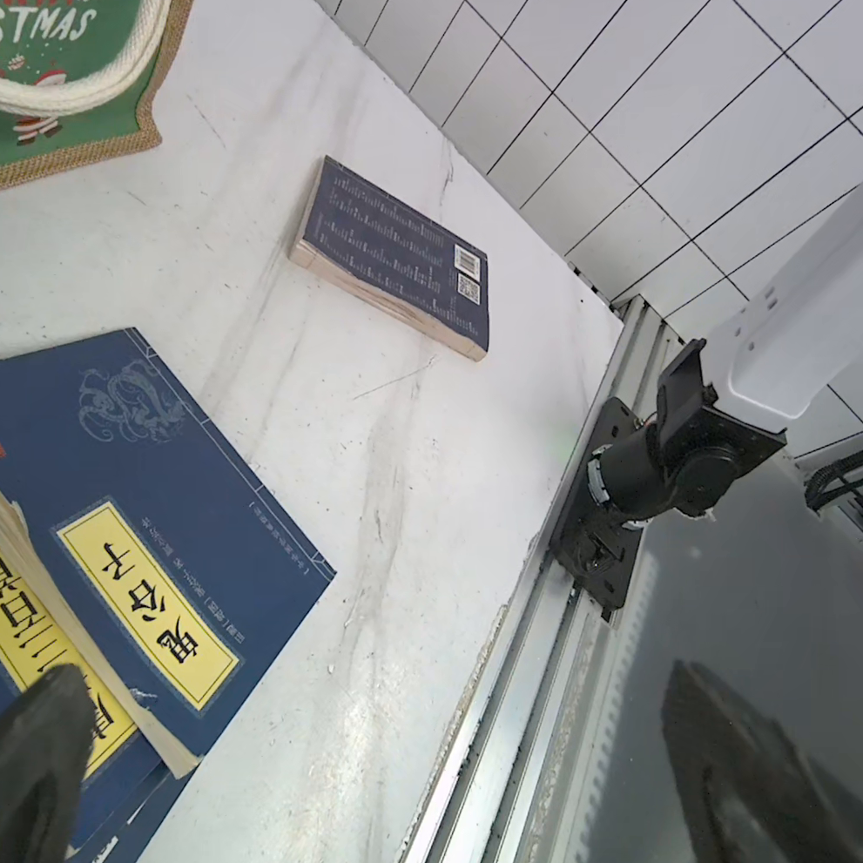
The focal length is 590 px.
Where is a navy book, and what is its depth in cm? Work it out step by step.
Location: (380, 249)
Edge pixels: (307, 206), (488, 306)
Span in the image = sqrt((488 - 307)^2 + (306 - 206)^2) = 207 px
Physical span ≈ 18.4 cm
Distance = focal length * physical span / span in the image = 590 * 18.4 / 207 = 52.4 cm
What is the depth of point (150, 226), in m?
0.40
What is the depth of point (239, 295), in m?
0.41
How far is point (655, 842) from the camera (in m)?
0.37
